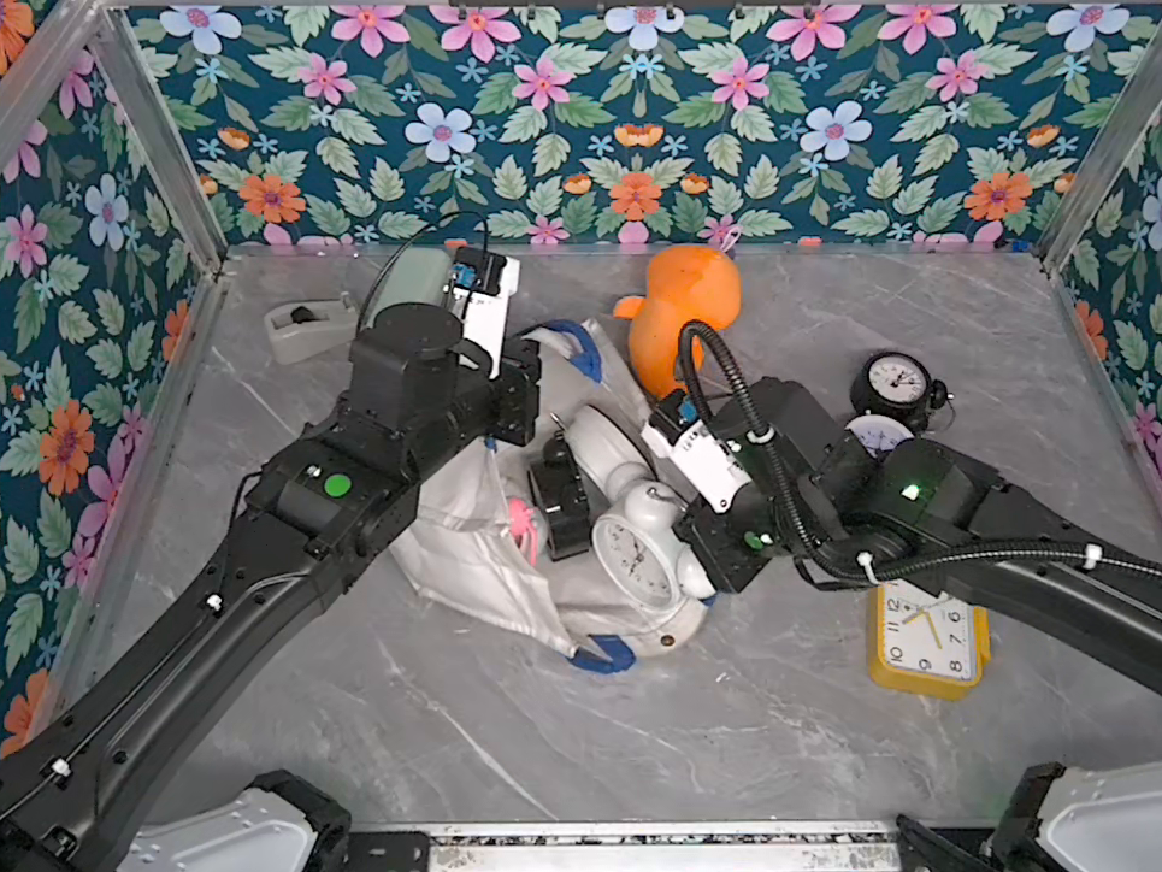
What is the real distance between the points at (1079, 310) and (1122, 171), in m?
0.199
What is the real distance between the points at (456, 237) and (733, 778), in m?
0.776
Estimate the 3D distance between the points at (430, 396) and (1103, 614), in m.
0.398
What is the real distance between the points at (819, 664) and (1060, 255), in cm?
72.1
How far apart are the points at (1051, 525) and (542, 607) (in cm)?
41.4
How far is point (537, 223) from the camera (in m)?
1.238
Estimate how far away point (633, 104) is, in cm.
109.4
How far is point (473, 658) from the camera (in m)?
0.885
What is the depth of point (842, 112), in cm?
110.2
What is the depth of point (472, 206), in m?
1.215
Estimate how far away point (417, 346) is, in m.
0.539
